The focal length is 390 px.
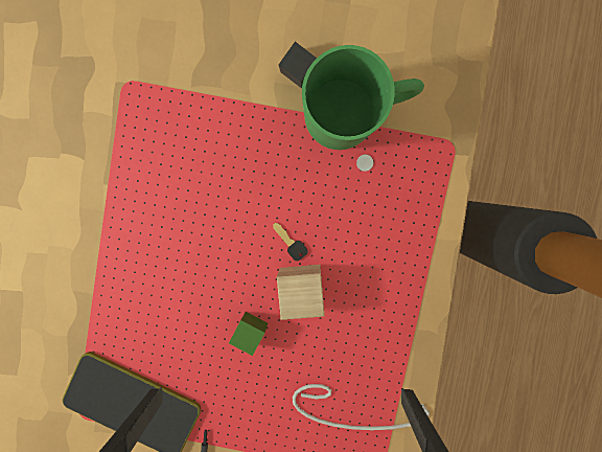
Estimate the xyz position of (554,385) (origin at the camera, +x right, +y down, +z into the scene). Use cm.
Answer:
(77.3, 48.7, 120.2)

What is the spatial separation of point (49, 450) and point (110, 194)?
0.330 metres

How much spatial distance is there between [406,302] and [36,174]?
45.1 centimetres

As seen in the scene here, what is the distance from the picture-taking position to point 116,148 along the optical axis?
44.2 centimetres

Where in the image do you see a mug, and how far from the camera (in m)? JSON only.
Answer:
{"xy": [350, 95], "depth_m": 0.423}

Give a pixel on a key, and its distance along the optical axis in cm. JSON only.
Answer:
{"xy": [292, 244], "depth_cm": 44.4}

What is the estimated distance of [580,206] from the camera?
1.140 m

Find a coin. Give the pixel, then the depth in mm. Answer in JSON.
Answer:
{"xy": [365, 162], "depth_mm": 433}

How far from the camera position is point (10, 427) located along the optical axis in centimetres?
48.5

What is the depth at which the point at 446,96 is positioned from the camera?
0.425m

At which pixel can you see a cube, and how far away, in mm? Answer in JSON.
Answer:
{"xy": [249, 333], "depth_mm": 430}

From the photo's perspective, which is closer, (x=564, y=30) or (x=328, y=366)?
(x=328, y=366)

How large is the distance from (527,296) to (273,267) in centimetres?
102.5

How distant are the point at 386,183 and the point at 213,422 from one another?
0.350m

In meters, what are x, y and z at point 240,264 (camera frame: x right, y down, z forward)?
(-0.070, 0.044, 0.452)

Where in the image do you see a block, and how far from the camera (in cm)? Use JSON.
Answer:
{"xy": [300, 292], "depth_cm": 40.7}

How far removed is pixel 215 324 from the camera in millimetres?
461

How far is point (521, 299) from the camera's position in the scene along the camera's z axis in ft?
3.858

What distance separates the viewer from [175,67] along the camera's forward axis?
0.431 metres

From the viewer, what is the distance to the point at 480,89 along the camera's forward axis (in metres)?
0.423
